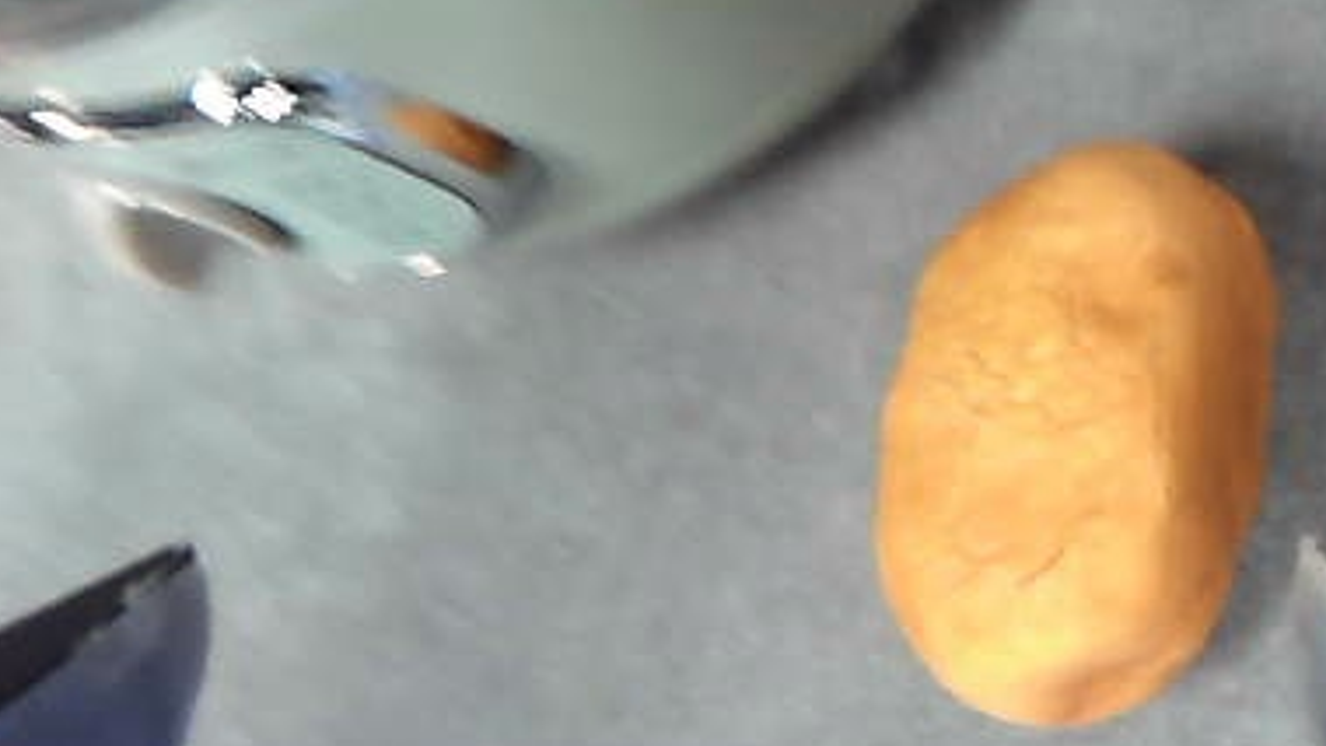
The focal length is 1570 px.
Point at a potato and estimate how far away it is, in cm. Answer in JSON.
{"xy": [1079, 404], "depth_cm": 23.7}
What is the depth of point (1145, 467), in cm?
23.1
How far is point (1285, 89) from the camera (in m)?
0.28
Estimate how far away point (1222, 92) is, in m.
0.29
